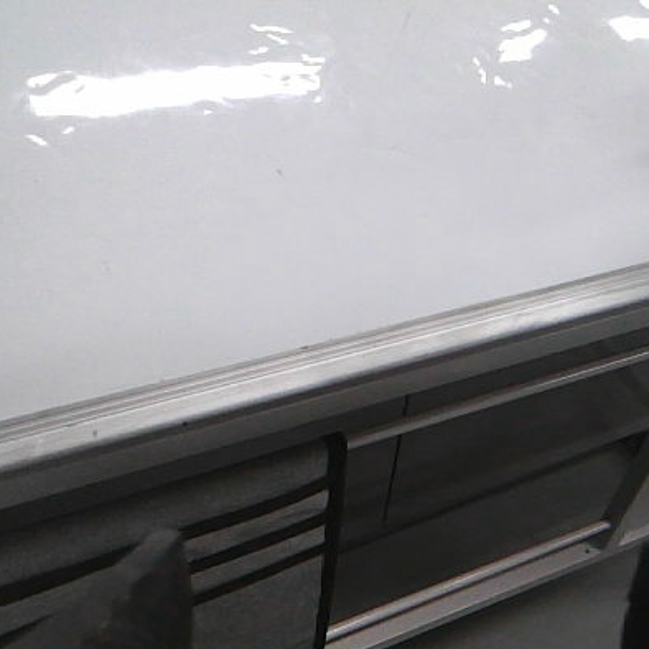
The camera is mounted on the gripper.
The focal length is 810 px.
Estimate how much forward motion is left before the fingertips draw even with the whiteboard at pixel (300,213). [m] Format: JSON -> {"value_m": 0.237}
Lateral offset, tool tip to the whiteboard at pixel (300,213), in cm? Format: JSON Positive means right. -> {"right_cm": -4.4}
